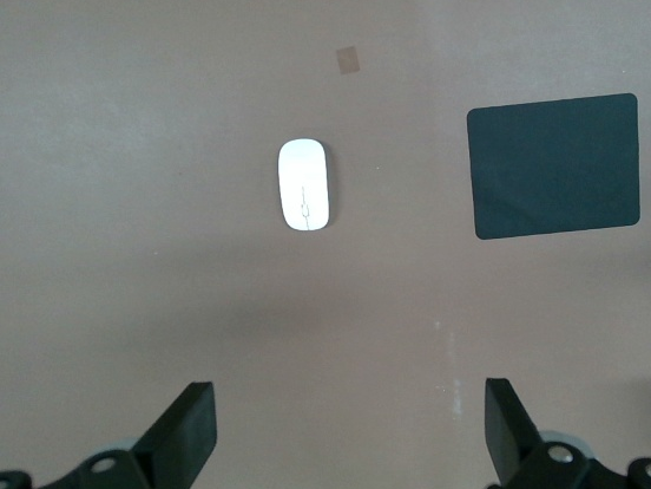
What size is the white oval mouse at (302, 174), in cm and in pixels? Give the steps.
Real size ≈ 11.0 cm
Edges: (300, 140), (307, 229)
Size in the image = √((307 − 300)² + (229 − 140)²) = 89 px
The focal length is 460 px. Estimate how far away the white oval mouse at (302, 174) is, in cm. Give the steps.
Distance = focal length × real size ÷ size in the image = 460 × 11.0 ÷ 89 = 56.9 cm
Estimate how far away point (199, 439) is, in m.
0.137
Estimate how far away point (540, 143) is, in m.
0.550
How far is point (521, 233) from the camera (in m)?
0.569
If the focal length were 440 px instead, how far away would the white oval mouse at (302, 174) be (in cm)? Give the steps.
Distance = focal length × real size ÷ size in the image = 440 × 11.0 ÷ 89 = 54.4 cm
